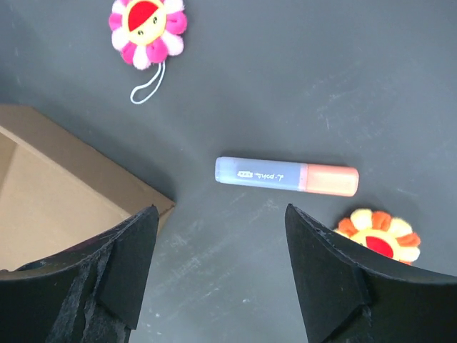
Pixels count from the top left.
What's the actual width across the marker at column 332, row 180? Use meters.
About 0.02 m.

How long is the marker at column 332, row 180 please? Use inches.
About 5 in.

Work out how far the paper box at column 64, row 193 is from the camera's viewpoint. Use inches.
About 12 in.

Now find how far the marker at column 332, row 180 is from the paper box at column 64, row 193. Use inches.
About 10 in.

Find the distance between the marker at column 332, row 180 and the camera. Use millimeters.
About 224 mm.

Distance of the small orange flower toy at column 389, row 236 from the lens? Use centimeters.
About 22 cm.

